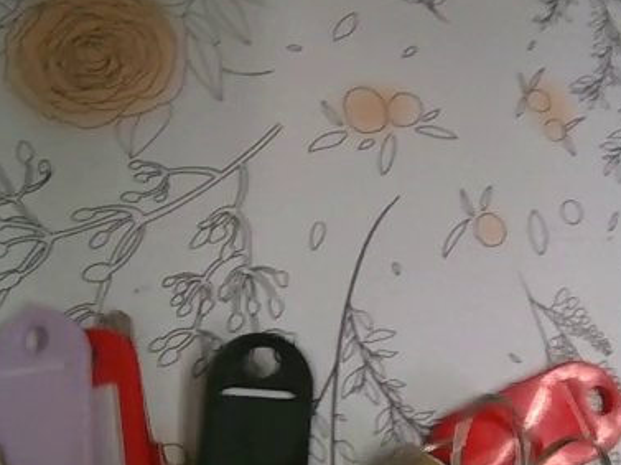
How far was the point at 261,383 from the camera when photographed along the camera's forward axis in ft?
0.41

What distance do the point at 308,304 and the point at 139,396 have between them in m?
0.04

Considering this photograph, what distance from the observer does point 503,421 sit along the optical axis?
13.4cm

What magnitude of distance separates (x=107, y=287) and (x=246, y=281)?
2.9cm

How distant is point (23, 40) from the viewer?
0.533 feet

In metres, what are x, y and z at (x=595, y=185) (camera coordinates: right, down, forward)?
(0.073, -0.012, 0.160)

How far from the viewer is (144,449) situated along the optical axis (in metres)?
0.13

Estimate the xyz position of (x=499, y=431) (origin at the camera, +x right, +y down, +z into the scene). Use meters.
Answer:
(0.041, 0.043, 0.133)

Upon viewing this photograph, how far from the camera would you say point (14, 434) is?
0.13 meters

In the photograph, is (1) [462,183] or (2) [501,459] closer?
(2) [501,459]

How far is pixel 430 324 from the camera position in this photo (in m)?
0.14

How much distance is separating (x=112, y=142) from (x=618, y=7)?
142 mm

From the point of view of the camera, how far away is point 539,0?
0.589ft

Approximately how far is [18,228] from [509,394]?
0.11m

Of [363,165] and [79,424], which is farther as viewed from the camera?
[363,165]

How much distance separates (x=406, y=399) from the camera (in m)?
0.14

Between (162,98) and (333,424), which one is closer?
(333,424)

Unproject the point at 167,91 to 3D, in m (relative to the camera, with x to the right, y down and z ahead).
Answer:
(-0.033, -0.033, 0.160)

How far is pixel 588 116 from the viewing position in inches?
6.57

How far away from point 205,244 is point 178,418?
0.125 ft

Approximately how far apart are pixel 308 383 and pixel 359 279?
0.099 feet
